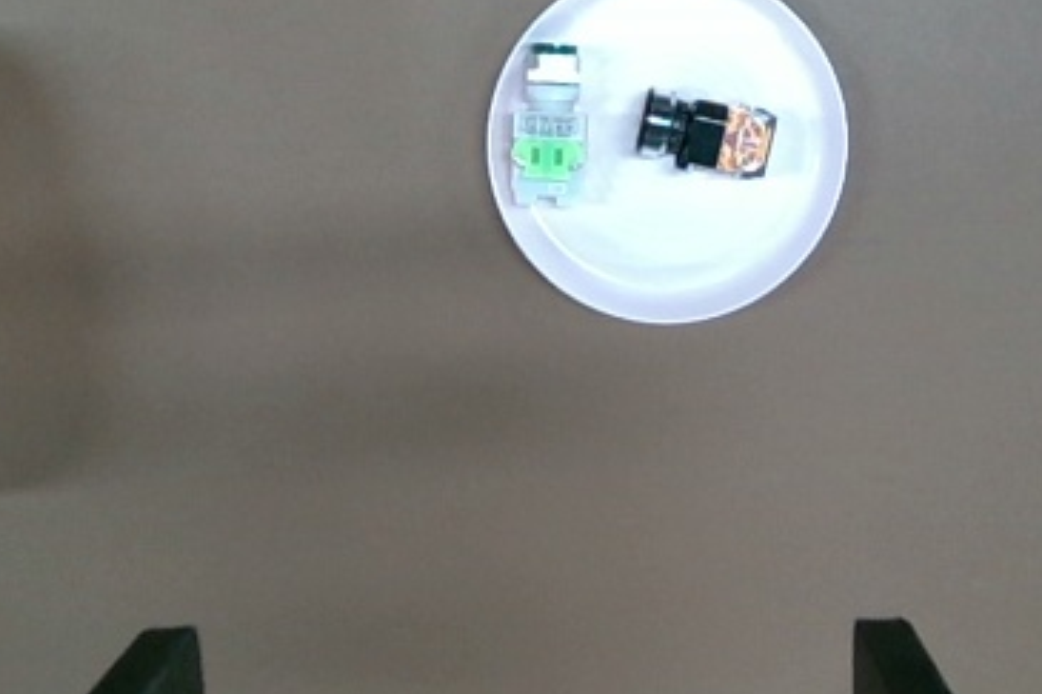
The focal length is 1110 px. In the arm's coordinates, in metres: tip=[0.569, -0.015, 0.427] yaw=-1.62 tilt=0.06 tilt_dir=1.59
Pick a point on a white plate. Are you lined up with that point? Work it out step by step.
White plate: pixel (660, 244)
Going straight down, the gripper lands at: (622, 256)
Error right in the picture ≈ 0.021 m
Error up in the picture ≈ 0.006 m
Picture right, in the arm's axes = (cos(yaw), sin(yaw)) = (cos(-1.62), sin(-1.62)) = (-0.049, -0.999)
Picture up, in the arm's axes = (-sin(yaw), cos(yaw)) = (0.999, -0.049)
Move = error right × picture right + error up × picture up = 0.021 × (-0.049, -0.999) + 0.006 × (0.999, -0.049) = (0.005, -0.021) m
Goal = tip + move = (0.569, -0.015) + (0.005, -0.021) = (0.574, -0.036) m
Length of the move = √(0.005² + (-0.021)²) = 0.022 m
Lined up (within 0.02 m)? 0.022 ≥ 0.02, so no
